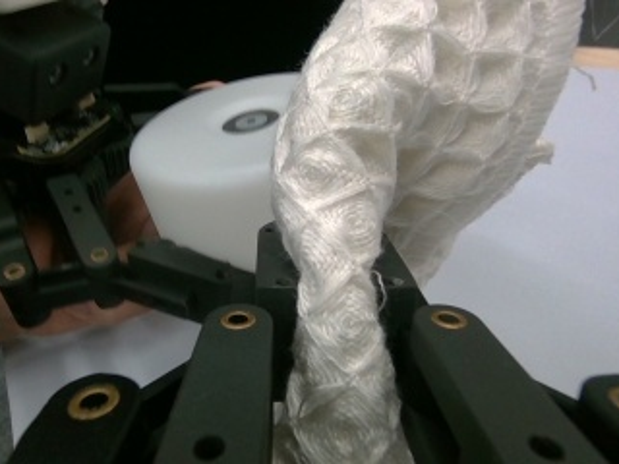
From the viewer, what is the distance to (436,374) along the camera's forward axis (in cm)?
6.5

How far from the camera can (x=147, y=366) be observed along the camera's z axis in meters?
0.236

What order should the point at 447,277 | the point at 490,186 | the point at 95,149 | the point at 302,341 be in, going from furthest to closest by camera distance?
the point at 447,277, the point at 95,149, the point at 490,186, the point at 302,341

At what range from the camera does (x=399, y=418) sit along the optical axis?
0.250 feet

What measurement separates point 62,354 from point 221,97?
0.200 meters

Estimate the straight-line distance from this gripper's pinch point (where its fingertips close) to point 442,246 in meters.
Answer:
0.042

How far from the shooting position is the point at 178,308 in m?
0.128

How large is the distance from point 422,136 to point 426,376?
1.92 inches

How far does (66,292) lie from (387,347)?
98 millimetres

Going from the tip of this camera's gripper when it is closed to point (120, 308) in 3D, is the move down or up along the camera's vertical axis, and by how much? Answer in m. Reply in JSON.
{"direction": "down", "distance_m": 0.033}

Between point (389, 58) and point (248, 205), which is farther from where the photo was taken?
point (248, 205)

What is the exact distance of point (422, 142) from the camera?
3.58 inches

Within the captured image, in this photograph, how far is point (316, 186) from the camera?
77 millimetres

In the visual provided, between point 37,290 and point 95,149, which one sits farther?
point 95,149

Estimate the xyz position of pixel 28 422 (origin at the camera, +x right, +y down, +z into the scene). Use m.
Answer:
(-0.157, 0.106, 0.224)

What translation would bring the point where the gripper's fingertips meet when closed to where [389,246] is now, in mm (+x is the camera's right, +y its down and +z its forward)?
(16, -3, -17)

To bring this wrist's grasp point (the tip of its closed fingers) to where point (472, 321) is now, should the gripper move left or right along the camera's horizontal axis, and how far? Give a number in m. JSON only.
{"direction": "right", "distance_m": 0.026}

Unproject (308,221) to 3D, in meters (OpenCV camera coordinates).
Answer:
(0.000, -0.002, 0.077)

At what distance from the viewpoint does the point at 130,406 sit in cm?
5.5

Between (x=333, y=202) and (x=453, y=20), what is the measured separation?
0.137ft

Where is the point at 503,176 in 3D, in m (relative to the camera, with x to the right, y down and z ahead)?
(0.048, -0.014, 0.106)

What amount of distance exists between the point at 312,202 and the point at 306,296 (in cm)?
1.7

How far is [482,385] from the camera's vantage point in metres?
0.059

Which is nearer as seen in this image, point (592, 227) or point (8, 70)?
point (8, 70)

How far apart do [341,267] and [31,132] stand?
13.6 cm

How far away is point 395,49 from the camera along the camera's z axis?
78 mm

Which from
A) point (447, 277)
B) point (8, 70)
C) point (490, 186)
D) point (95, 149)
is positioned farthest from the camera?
point (447, 277)
